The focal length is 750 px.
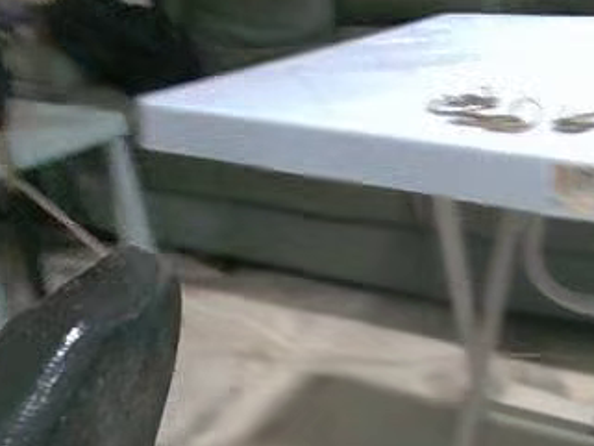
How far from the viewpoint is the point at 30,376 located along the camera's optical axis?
2.67 inches

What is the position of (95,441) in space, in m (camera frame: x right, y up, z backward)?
(-0.019, -0.020, -0.071)

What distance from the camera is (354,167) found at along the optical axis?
1.827ft

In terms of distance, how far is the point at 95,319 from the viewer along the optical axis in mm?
77

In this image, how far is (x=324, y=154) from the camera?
56.9 centimetres

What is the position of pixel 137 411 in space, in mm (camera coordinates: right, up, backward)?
(-17, -20, -82)

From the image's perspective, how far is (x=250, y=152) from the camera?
613 millimetres

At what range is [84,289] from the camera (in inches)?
3.26

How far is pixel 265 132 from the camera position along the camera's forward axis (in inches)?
23.46

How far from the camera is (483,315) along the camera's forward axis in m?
0.98

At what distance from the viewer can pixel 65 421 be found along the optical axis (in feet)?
0.22

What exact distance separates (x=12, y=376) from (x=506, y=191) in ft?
1.50

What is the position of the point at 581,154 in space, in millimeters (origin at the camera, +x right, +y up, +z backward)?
(185, 44, -475)

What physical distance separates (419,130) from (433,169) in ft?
0.14
